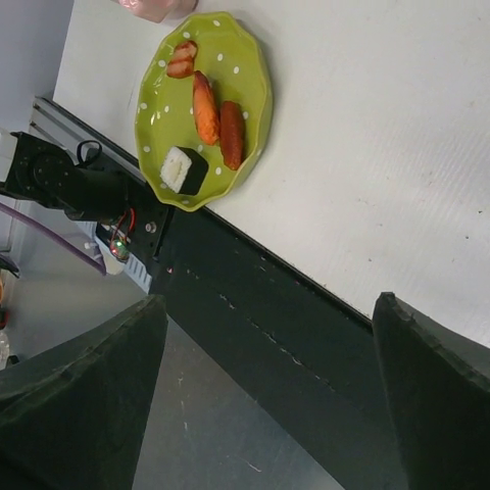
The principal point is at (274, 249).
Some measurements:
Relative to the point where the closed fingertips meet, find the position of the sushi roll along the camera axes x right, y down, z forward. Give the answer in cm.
(-9.1, -9.4, 29.1)

